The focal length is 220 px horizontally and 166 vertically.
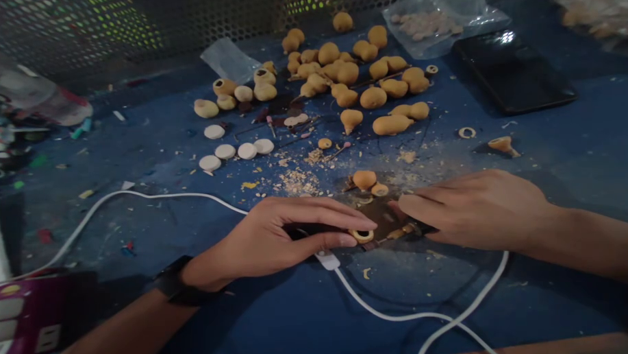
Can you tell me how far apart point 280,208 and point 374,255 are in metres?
0.115

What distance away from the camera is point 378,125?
260 mm

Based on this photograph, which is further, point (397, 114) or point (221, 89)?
point (221, 89)

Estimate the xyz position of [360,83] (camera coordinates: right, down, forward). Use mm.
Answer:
(63, -164, 320)

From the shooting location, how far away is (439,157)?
0.798ft

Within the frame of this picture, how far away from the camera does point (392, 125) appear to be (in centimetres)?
25.7

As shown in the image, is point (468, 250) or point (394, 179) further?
point (394, 179)

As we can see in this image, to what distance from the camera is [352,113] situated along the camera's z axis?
27.3 cm

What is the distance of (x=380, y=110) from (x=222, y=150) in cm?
21.5

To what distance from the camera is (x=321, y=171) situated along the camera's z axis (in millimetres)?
260

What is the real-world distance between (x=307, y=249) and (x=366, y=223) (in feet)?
0.180

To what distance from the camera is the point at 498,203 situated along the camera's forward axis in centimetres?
14.1

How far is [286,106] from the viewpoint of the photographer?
1.073ft

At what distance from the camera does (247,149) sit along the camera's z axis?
28.6 centimetres

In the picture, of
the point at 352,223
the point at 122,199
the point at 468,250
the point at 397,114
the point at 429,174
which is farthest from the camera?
the point at 122,199

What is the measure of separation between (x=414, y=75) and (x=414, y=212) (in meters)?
0.241

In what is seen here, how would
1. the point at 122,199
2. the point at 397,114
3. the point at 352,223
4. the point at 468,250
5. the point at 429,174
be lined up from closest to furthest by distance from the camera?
1. the point at 352,223
2. the point at 468,250
3. the point at 429,174
4. the point at 397,114
5. the point at 122,199

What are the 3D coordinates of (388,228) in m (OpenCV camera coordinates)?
(0.075, 0.069, 0.208)

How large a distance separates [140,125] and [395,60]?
385mm

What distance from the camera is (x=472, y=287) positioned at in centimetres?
16.8

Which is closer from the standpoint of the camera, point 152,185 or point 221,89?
point 152,185

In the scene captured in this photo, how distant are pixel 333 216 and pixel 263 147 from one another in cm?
17.1

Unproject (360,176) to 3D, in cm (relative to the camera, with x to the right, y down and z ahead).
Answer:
(5.0, -0.1, 22.9)
